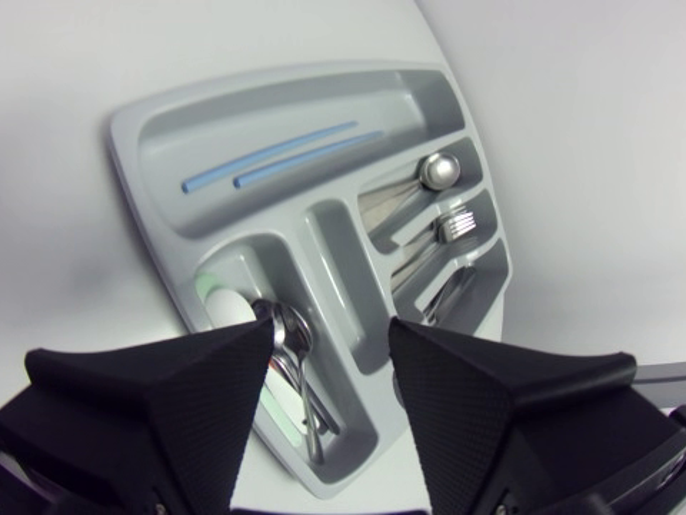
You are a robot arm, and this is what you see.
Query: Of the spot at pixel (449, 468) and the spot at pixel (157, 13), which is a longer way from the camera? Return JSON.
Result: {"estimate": "spot at pixel (157, 13)"}
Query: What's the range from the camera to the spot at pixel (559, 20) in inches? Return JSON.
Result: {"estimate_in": 13.0}
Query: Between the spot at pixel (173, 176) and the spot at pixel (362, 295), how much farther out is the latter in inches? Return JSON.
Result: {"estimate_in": 2.5}
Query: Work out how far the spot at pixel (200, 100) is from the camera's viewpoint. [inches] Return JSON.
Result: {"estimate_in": 5.9}
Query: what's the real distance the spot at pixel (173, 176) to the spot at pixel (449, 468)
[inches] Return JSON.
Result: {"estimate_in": 7.7}
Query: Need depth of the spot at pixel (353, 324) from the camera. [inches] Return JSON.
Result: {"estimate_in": 9.7}
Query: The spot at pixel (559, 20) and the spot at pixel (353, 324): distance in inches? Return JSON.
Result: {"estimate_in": 21.9}
